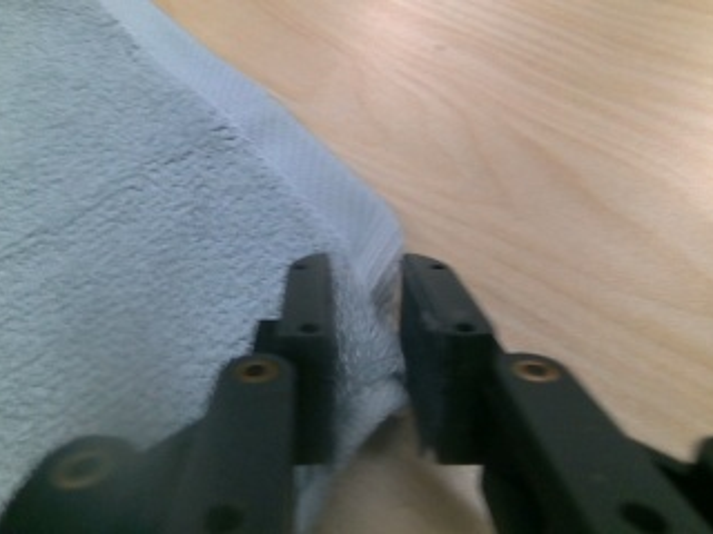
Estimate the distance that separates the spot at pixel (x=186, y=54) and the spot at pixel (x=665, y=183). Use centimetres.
About 16.5 centimetres
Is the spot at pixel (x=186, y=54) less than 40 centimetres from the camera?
Yes
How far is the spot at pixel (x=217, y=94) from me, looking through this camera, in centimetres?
About 16.7 centimetres
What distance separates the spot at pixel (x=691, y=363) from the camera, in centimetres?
About 11.8 centimetres
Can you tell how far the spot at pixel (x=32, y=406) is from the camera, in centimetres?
About 9.8 centimetres
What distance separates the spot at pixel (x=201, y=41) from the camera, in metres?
About 0.185 metres
